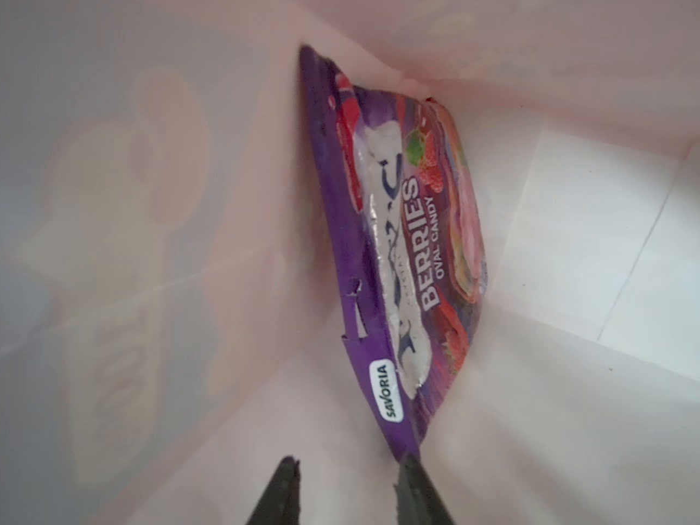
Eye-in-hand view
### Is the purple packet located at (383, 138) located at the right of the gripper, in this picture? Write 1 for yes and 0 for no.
1

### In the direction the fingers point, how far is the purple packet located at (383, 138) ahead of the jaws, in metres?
The purple packet located at (383, 138) is 0.062 m ahead.

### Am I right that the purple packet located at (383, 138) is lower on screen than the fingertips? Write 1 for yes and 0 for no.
0.

